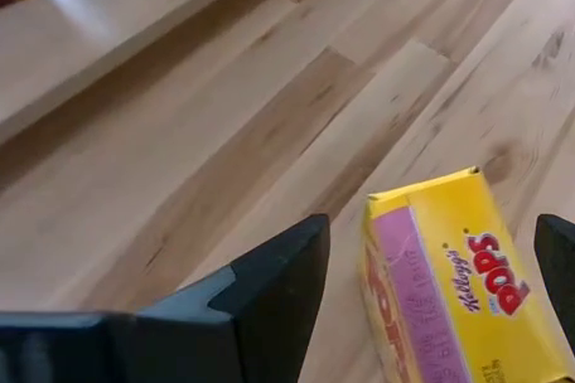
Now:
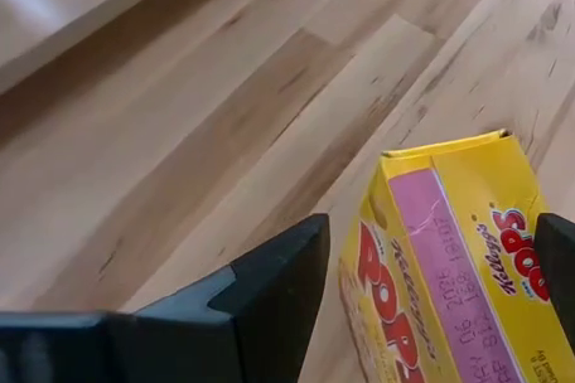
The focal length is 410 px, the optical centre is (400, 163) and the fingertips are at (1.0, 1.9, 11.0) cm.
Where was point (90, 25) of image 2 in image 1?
[140, 43]
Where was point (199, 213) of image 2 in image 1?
[236, 215]
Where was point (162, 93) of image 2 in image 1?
[200, 103]
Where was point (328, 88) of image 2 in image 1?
[352, 104]
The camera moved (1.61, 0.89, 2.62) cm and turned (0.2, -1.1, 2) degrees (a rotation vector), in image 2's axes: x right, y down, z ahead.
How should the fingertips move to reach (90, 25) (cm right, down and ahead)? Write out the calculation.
In image 1: (140, 43)
Lens distortion: small
With the camera's turn undone = (140, 43) rotated by (-0.2, 1.1, -2) degrees = (147, 55)
Parallax in x = 147 - 90 = 57 px
Pixels from centre = 147 - 400 = -253 px
Depth = (focal length * move right - pixels from centre * move ahead) / parallax = (410 * 1.61 - (-253) * 2.62) / 57 = (660.1 - (-662.86)) / 57 = 1322.96 / 57 = 23.2 cm
Right of the camera ≈ -17.9 cm
Down from the camera ≈ -7.9 cm
Offset = (right, down, depth) - fingertips = (-17.9, -7.9, 23.2) - (1.0, 1.9, 11.0) = (-18.9, -9.8, 12.2) cm
If I closed now, would that point be between the fingertips? no
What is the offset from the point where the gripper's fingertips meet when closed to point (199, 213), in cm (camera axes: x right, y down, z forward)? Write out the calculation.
In image 1: (236, 215)
Lens distortion: small
With the camera's turn undone = (236, 215) rotated by (-0.2, 1.1, -2) degrees = (247, 222)
Parallax in x = 247 - 199 = 48 px
Pixels from centre = 247 - 400 = -153 px
Depth = (focal length * move right - pixels from centre * move ahead) / parallax = (410 * 1.61 - (-153) * 2.62) / 48 = (660.1 - (-400.86)) / 48 = 1060.96 / 48 = 22.1 cm
Right of the camera = (x - centre x) * depth / focal length = (199 - 400) * 22.1 / 410 = -10.8 cm
Down from the camera = (y - centre y) * depth / focal length = (213 - 163) * 22.1 / 410 = 2.7 cm
Offset = (right, down, depth) - fingertips = (-10.8, 2.7, 22.1) - (1.0, 1.9, 11.0) = (-11.8, 0.8, 11.1) cm
If I closed now, would that point be between the fingertips? no
